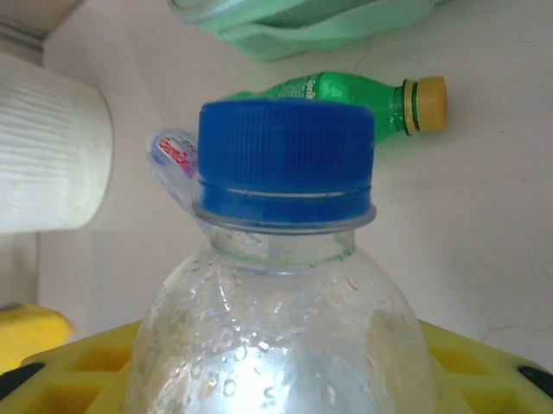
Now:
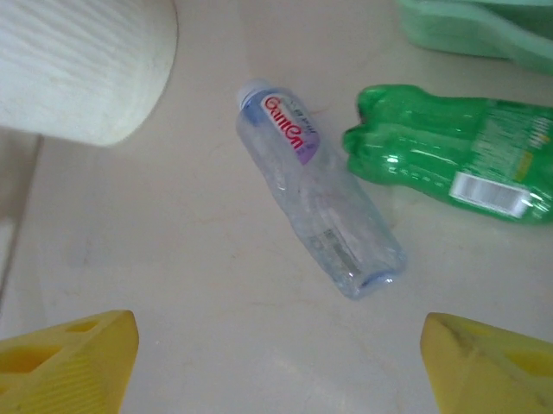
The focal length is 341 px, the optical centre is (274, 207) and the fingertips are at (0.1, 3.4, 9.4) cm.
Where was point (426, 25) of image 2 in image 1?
[246, 46]
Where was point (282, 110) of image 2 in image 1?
[171, 144]
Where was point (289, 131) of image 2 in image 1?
[179, 158]
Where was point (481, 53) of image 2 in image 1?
[291, 52]
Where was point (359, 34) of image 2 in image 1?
[224, 68]
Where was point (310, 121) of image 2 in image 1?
[194, 144]
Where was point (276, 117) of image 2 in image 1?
[169, 151]
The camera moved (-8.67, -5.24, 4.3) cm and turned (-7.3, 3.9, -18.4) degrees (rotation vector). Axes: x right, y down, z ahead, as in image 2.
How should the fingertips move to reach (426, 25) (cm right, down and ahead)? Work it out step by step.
In image 1: (246, 46)
Lens distortion: small
Corrected for the turn = (246, 46) rotated by (7.3, -3.9, 18.4) degrees = (284, -15)
Parallax in x = 284 - 426 = -142 px
Pixels from centre = 284 - 274 = 10 px
Depth = (focal length * move right - pixels from centre * move ahead) / parallax = (341 * (-8.67) - 10 * 4.3) / (-142) = (-2956.47 - 43) / (-142) = -2999.47 / (-142) = 21.1 cm
Right of the camera: about 9.5 cm
Down from the camera: about -11.4 cm
Offset = (right, down, depth) - fingertips = (9.5, -11.4, 21.1) - (0.1, 3.4, 9.4) = (9.4, -14.8, 11.7) cm
Would the fingertips close on that exact spot? no
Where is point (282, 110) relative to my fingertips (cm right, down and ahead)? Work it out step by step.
In image 1: (171, 144)
Lens distortion: small
Corrected for the turn = (171, 144) rotated by (7.3, -3.9, 18.4) degrees = (175, 61)
Parallax in x = 175 - 282 = -107 px
Pixels from centre = 175 - 274 = -99 px
Depth = (focal length * move right - pixels from centre * move ahead) / parallax = (341 * (-8.67) - (-99) * 4.3) / (-107) = (-2956.47 - (-425.7)) / (-107) = -2530.77 / (-107) = 23.7 cm
Right of the camera = (x - centre x) * depth / focal length = (282 - 274) * 23.7 / 341 = 0.6 cm
Down from the camera = (y - centre y) * depth / focal length = (110 - 207) * 23.7 / 341 = -6.7 cm
Offset = (right, down, depth) - fingertips = (0.6, -6.7, 23.7) - (0.1, 3.4, 9.4) = (0.5, -10.1, 14.3) cm
Would the fingertips close on that exact spot? no
